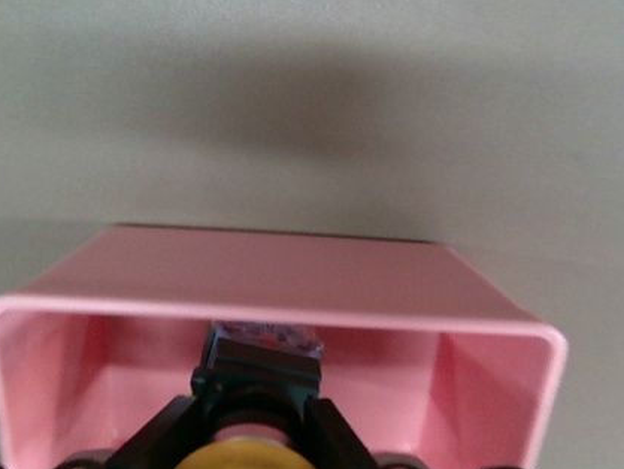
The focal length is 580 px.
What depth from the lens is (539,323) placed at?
0.152 metres

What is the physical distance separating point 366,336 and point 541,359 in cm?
8.0

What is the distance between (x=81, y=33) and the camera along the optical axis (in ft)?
0.599

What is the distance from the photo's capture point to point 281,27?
186 millimetres

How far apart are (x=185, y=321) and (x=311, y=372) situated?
0.258ft

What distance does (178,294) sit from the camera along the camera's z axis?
0.143 m

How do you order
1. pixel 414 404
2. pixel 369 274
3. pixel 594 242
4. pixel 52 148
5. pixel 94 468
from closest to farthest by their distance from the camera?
pixel 94 468 < pixel 369 274 < pixel 52 148 < pixel 594 242 < pixel 414 404

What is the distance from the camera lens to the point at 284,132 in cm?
19.8

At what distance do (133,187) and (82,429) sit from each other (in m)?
0.086

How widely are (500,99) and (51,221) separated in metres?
0.164

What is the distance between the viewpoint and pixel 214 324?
0.170 metres

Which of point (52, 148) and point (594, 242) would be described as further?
point (594, 242)

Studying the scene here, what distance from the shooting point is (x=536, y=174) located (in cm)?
20.8

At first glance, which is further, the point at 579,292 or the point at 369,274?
the point at 579,292

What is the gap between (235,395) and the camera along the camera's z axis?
143 mm

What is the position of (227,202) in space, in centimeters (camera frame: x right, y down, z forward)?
(-3.0, -1.2, 20.5)

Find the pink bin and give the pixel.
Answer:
[485,378]

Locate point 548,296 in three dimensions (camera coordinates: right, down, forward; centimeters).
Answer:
(9.1, 2.4, 22.6)
